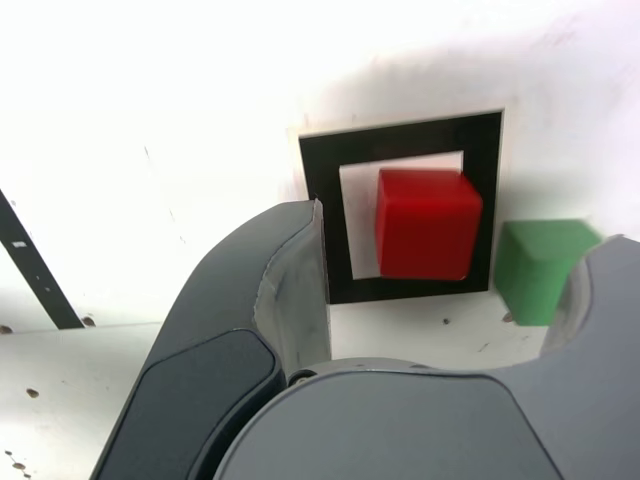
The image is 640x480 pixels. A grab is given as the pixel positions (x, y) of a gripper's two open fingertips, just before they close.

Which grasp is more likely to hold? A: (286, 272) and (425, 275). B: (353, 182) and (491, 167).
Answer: B

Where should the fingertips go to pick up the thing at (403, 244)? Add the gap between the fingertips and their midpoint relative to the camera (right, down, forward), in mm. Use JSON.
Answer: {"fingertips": [[343, 194], [488, 233]], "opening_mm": 79, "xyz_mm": [51, -13, 199]}

